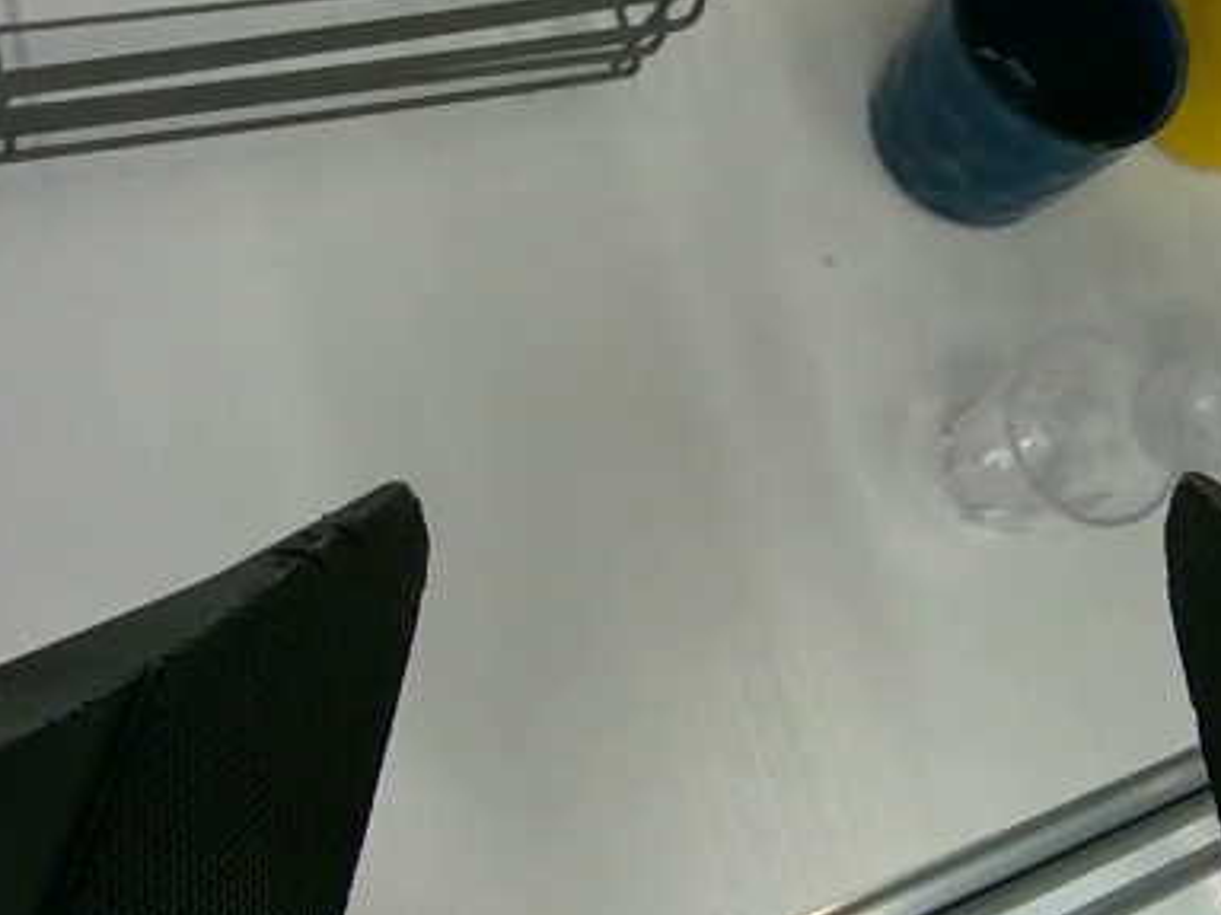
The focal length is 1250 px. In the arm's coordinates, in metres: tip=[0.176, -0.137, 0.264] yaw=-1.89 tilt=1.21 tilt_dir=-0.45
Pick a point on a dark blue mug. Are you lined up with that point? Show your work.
Dark blue mug: pixel (1040, 65)
Where the gripper would land if lowered straight down: (534, 660)
Error right in the image ≈ 0.177 m
Error up in the image ≈ 0.224 m
Image right, in the arm's axes = (cos(yaw), sin(yaw)) = (cos(-1.89), sin(-1.89)) = (-0.314, -0.949)
Image up, in the arm's axes = (-sin(yaw), cos(yaw)) = (0.949, -0.314)
Move = error right × image right + error up × image up = 0.177 × (-0.314, -0.949) + 0.224 × (0.949, -0.314) = (0.157, -0.238) m
Target = tip + move = (0.176, -0.137) + (0.157, -0.238) = (0.333, -0.375) m
Distance to move = √(0.157² + (-0.238)²) = 0.285 m
Lined up (within 0.02 m)? 0.285 ≥ 0.02, so no
